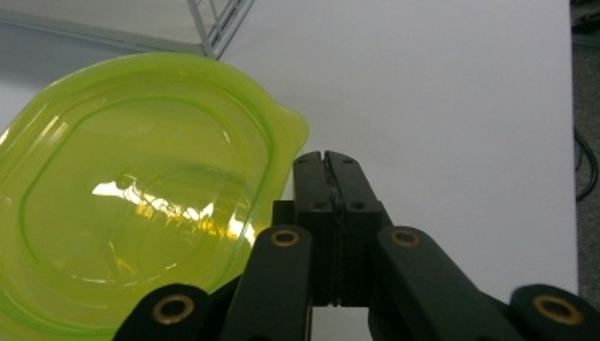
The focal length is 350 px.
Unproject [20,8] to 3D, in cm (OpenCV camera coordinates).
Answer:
(-19.0, -10.9, 22.9)

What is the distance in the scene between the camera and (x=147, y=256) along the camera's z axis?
0.478 ft

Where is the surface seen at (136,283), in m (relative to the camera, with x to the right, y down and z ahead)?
(-0.065, 0.045, 0.138)

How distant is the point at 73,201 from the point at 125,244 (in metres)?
0.038

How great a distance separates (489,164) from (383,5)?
124 millimetres

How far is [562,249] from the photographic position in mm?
153

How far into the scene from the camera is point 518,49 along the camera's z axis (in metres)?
0.204

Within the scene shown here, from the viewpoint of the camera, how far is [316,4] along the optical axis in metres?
0.232

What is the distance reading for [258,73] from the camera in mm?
206

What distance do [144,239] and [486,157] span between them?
165 mm

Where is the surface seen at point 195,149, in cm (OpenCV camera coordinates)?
(-5.0, -1.0, 16.8)

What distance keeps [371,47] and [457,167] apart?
0.291 ft

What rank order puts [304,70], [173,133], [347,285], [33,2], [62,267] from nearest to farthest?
[347,285] < [62,267] < [173,133] < [304,70] < [33,2]

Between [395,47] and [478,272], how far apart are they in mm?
132

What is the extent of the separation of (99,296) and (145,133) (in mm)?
78

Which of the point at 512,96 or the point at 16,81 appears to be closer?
the point at 512,96

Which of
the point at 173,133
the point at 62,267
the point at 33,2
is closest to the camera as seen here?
the point at 62,267

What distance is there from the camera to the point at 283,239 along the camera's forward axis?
7.6cm

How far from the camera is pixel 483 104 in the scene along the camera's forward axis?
7.41 inches

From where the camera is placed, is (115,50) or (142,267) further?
(115,50)

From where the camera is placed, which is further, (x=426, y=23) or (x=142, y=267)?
(x=426, y=23)

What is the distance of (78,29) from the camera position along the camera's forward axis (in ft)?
0.733

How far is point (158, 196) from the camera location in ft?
0.531
